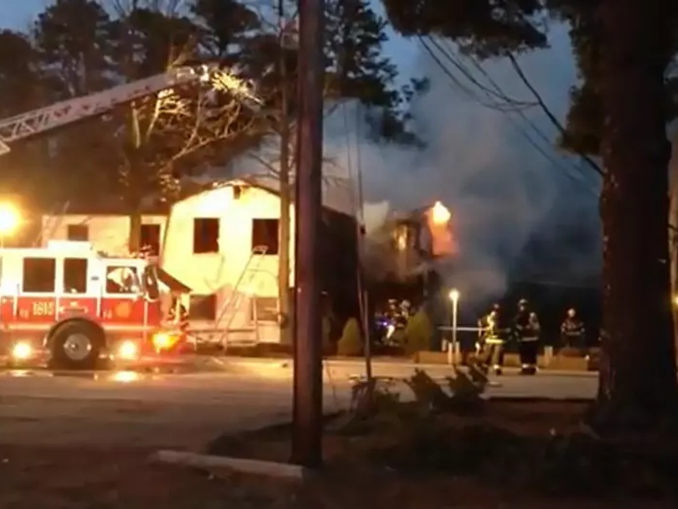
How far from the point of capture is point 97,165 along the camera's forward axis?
156 feet

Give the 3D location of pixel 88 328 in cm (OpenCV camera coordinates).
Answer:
(-448, 133, 2465)

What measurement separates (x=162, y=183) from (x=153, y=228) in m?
3.43

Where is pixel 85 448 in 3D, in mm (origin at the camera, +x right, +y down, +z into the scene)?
(-2354, 1801, 12746)

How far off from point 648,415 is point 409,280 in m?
33.4

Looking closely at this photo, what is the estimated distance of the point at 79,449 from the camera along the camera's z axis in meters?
12.7

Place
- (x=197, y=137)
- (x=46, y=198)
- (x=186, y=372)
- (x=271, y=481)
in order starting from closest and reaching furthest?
1. (x=271, y=481)
2. (x=186, y=372)
3. (x=197, y=137)
4. (x=46, y=198)

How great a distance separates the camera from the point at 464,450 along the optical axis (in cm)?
1117

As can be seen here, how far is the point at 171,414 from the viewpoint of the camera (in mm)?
16477

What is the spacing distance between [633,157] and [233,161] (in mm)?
32393

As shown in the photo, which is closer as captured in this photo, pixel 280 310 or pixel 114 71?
pixel 280 310

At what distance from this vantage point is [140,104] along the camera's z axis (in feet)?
120

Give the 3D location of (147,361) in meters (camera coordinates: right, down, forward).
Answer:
(-3.78, 2.11, 27.16)

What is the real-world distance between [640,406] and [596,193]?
90.0 feet

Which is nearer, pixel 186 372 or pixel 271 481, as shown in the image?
pixel 271 481

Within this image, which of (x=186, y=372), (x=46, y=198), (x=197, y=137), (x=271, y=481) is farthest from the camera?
(x=46, y=198)

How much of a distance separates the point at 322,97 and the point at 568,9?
6482mm

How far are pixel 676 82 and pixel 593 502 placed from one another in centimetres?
1835

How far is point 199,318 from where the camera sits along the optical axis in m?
44.3

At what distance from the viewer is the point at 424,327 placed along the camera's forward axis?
3719cm

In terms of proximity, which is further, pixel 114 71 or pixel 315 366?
pixel 114 71

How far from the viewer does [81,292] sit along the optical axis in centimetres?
2499

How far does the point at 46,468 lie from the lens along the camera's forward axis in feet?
37.3
